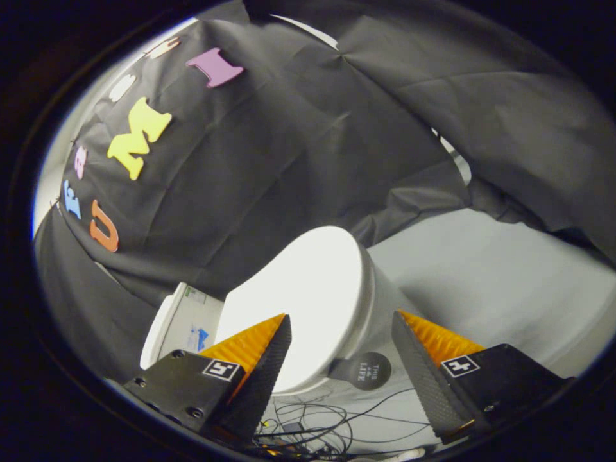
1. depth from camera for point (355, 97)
Approximately 61.4 cm
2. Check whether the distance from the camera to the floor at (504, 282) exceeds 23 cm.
Yep
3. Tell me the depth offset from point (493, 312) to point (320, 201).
Approximately 61.2 cm
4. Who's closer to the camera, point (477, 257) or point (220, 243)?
Point (477, 257)
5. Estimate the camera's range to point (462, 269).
Approximately 52.7 cm
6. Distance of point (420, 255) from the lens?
Approximately 73.6 cm
